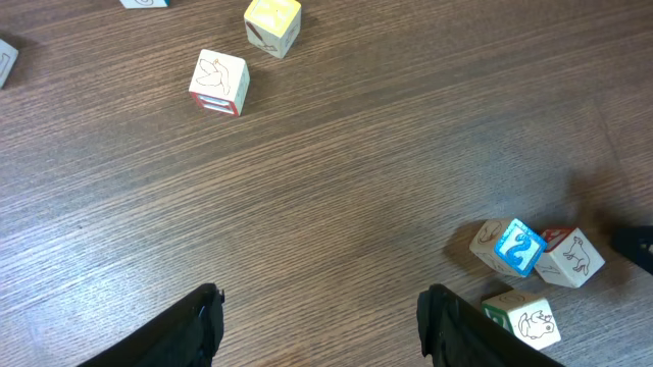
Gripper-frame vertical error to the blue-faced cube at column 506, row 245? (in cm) 6.0 cm down.
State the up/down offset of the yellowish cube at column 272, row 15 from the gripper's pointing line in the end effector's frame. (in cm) 7.6 cm up.
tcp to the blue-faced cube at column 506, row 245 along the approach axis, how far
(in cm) 10.8 cm.
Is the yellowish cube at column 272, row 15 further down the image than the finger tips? No.
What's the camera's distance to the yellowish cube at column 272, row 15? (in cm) 22.3 cm.
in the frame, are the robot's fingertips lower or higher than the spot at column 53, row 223 Lower.
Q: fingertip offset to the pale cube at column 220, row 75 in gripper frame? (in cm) 6.8 cm left, 4.1 cm up and 15.1 cm forward.
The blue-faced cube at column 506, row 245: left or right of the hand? Right.
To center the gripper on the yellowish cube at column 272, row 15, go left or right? Left.
